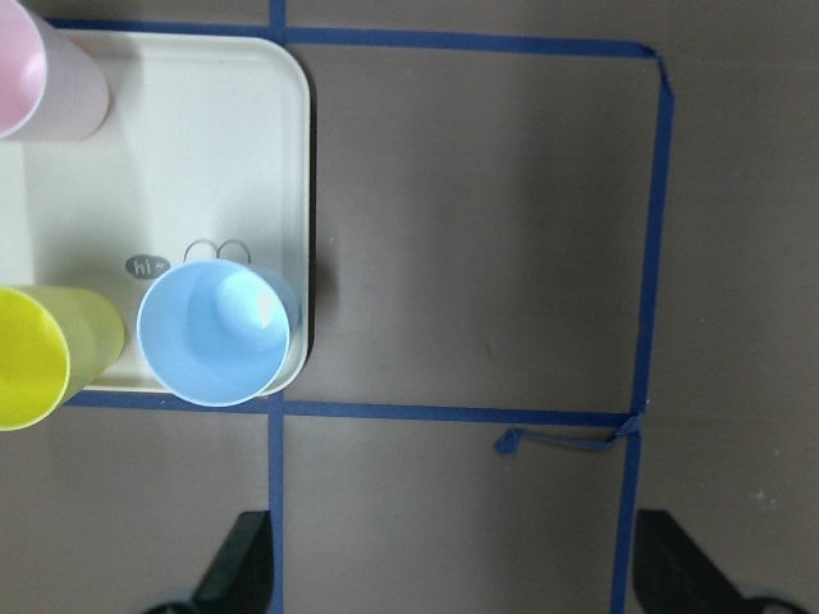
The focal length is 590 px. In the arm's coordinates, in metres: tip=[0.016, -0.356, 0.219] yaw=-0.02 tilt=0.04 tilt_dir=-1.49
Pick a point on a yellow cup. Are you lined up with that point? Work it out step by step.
Yellow cup: pixel (60, 333)
Where the gripper would land: (430, 347)
Error right in the picture ~ -0.191 m
Error up in the picture ~ 0.025 m
Picture right, in the arm's axes = (cos(yaw), sin(yaw)) = (cos(-0.02), sin(-0.02)) = (1.000, -0.020)
Picture up, in the arm's axes = (-sin(yaw), cos(yaw)) = (0.020, 1.000)
Move = error right * picture right + error up * picture up = -0.191 * (1.000, -0.020) + 0.025 * (0.020, 1.000) = (-0.191, 0.029) m
New position = tip + move = (0.016, -0.356) + (-0.191, 0.029) = (-0.175, -0.327) m
Length of the move = sqrt((-0.191)**2 + 0.029**2) = 0.193 m
Lined up (within 0.02 m)? 0.193 >= 0.02, so no
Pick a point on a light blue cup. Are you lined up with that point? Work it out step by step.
Light blue cup: pixel (218, 320)
Where the gripper would land: (430, 347)
Error right in the picture ~ -0.133 m
Error up in the picture ~ 0.019 m
Picture right, in the arm's axes = (cos(yaw), sin(yaw)) = (cos(-0.02), sin(-0.02)) = (1.000, -0.020)
Picture up, in the arm's axes = (-sin(yaw), cos(yaw)) = (0.020, 1.000)
Move = error right * picture right + error up * picture up = -0.133 * (1.000, -0.020) + 0.019 * (0.020, 1.000) = (-0.133, 0.022) m
New position = tip + move = (0.016, -0.356) + (-0.133, 0.022) = (-0.117, -0.334) m
Length of the move = sqrt((-0.133)**2 + 0.022**2) = 0.135 m
Lined up (within 0.02 m)? 0.135 >= 0.02, so no
